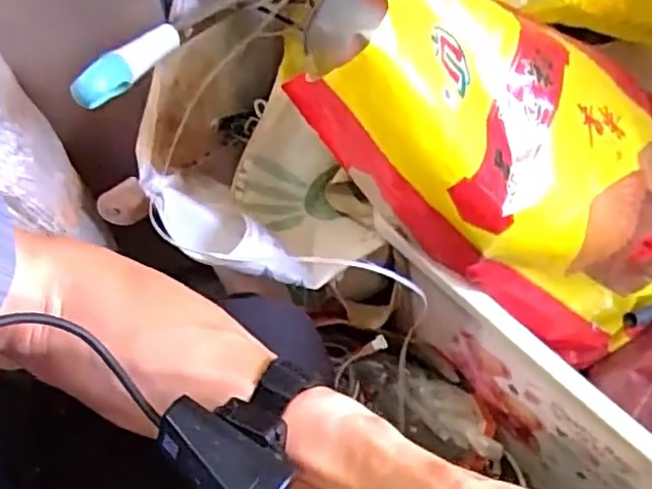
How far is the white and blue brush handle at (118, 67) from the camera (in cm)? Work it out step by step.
Edge pixels: (75, 102), (175, 27)
Real span ≈ 9.3 cm
Apparent span = sqrt((175 - 75)^2 + (102 - 27)^2) = 125 px
Focal length ≈ 660 px
Depth = focal length * real span / apparent span = 660 * 9.3 / 125 = 49.1 cm
